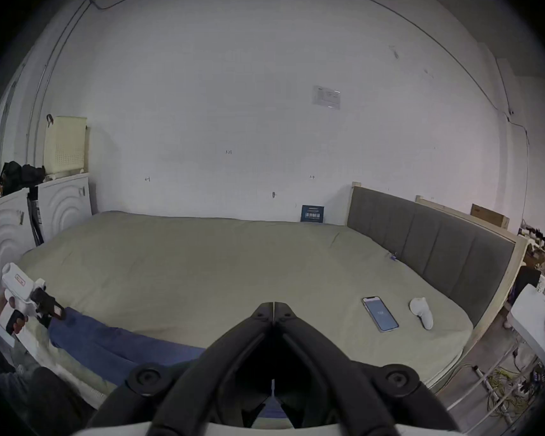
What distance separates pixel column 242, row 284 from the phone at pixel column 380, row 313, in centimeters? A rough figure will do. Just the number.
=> 44
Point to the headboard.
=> column 433, row 242
